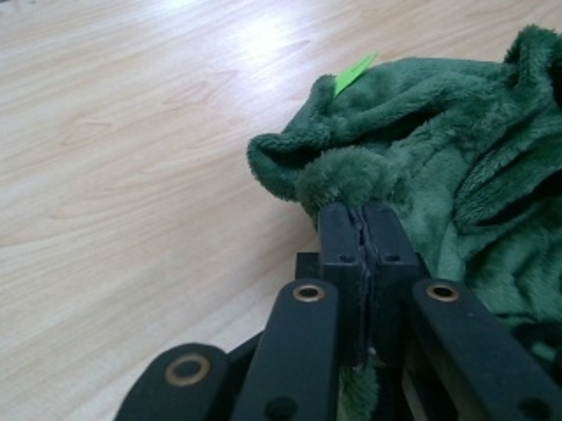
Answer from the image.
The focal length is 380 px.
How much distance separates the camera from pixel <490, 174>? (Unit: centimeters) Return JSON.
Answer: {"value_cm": 13.4}
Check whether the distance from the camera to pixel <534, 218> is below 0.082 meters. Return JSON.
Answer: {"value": false}
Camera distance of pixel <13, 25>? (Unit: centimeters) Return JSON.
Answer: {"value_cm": 32.8}
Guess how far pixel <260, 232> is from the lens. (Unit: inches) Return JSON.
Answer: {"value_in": 8.6}
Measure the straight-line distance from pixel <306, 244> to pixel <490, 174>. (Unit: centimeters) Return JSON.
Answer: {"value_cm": 10.7}
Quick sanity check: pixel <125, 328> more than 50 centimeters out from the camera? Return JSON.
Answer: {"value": false}
